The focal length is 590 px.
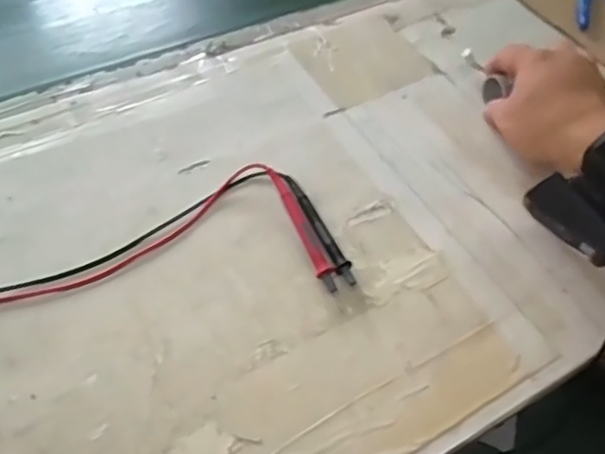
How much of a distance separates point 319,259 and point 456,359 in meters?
0.12

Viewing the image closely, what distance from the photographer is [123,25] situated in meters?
0.63

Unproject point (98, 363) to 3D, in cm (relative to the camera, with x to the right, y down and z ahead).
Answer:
(-13.5, 9.1, 39.0)

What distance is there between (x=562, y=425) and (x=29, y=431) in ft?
3.33

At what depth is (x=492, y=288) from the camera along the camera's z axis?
43.9 cm

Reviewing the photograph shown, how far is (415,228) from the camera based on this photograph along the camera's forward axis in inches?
18.41

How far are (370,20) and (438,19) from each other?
0.07 metres

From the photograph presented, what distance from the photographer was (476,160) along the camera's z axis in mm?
515

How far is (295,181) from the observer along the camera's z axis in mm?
484

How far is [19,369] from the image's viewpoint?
384mm

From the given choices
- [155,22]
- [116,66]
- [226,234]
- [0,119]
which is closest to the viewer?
[226,234]

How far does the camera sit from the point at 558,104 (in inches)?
17.40

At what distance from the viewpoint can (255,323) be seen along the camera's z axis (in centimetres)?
41.3

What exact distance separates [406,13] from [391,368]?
40.2 centimetres

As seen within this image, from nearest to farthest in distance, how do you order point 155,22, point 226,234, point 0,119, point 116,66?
point 226,234 < point 0,119 < point 116,66 < point 155,22

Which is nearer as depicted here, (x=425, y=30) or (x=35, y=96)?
(x=35, y=96)

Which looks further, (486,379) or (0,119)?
(0,119)

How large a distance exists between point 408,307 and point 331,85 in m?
0.24

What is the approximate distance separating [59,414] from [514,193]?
38.0 cm

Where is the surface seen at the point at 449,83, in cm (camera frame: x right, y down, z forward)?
(14.3, -14.0, 57.3)

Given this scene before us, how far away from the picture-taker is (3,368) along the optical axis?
38.4 cm

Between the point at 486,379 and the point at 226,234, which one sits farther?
the point at 226,234

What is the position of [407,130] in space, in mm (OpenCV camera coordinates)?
(96, -87, 535)
